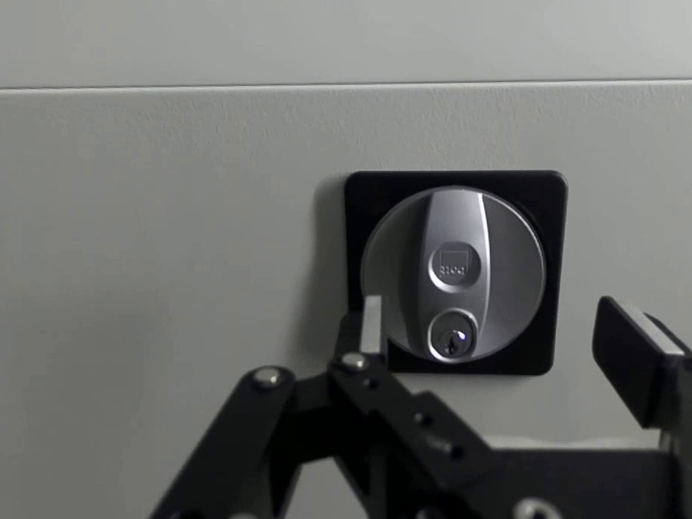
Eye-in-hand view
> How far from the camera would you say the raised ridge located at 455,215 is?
8.3in
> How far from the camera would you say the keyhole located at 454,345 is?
8.5in
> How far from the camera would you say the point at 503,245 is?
8.4in
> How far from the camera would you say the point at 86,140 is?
9.6in
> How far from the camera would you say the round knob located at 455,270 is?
8.4in
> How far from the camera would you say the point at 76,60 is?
10.2in
